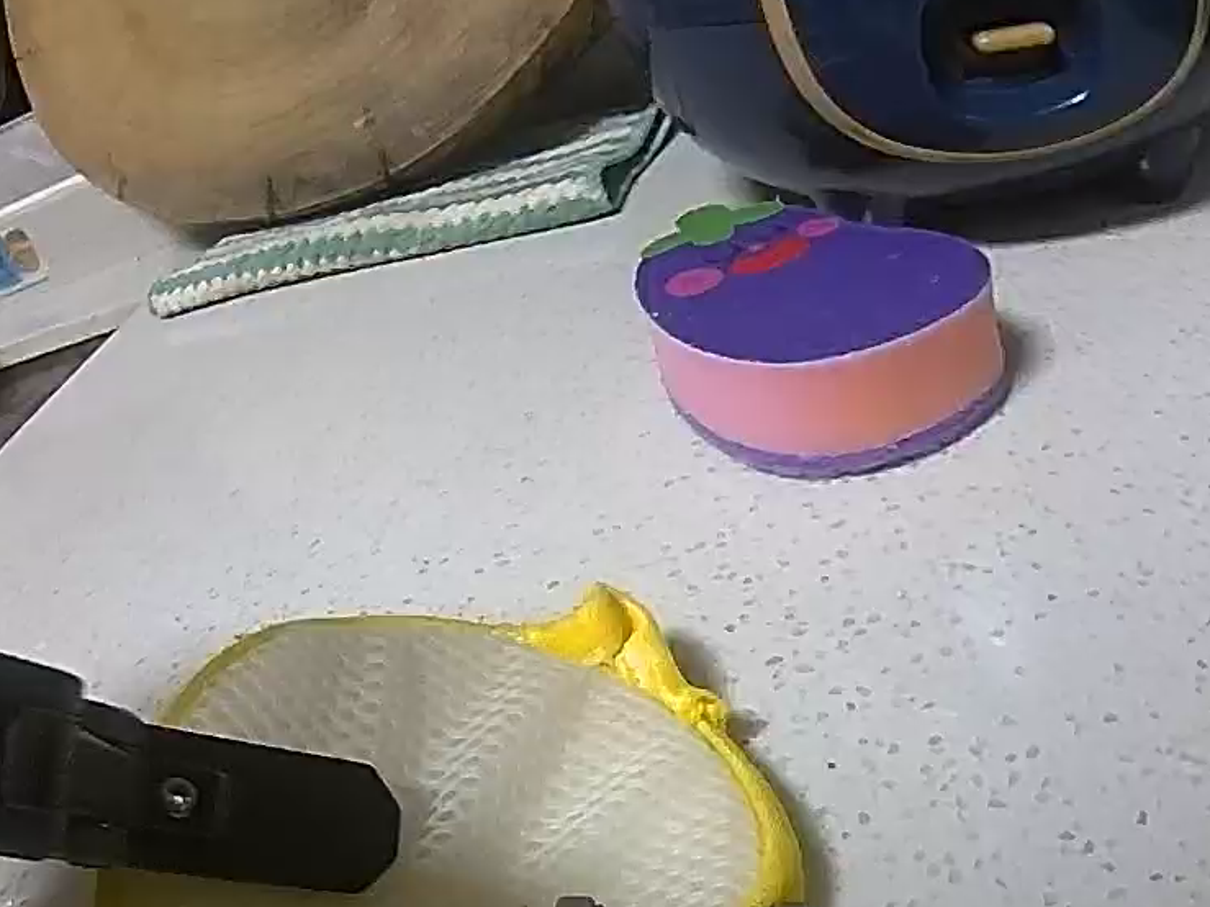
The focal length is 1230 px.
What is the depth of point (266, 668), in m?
0.193
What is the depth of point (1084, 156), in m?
0.306
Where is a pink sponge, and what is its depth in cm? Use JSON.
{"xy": [811, 342], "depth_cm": 25.7}
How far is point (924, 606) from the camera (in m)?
0.231
